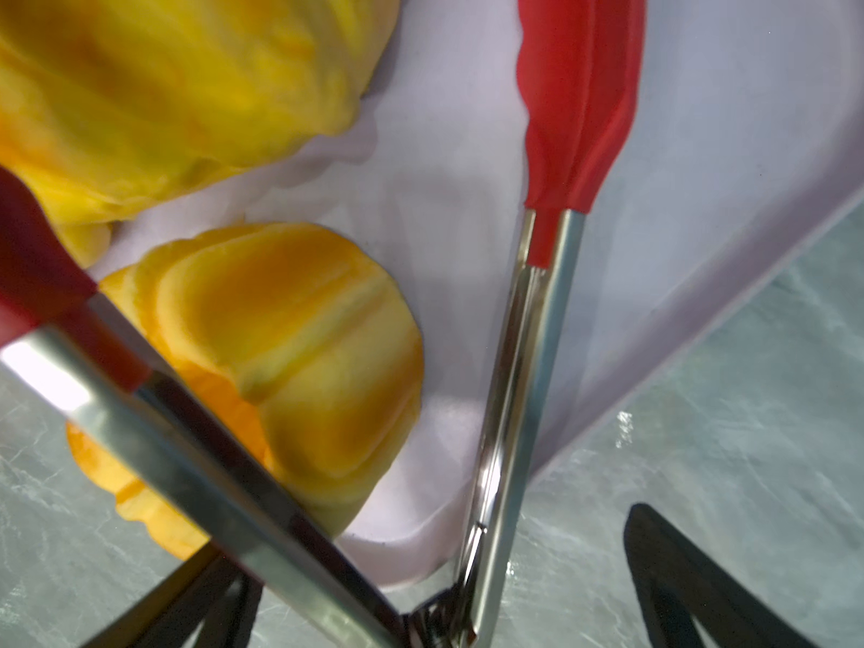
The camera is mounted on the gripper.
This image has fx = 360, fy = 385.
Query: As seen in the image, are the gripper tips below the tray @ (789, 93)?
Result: Yes
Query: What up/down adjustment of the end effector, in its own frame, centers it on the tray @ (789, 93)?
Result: Up: 9.4 cm
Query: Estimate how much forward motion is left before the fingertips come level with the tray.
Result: 4.1 cm
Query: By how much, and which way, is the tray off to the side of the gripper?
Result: Right: 8.3 cm
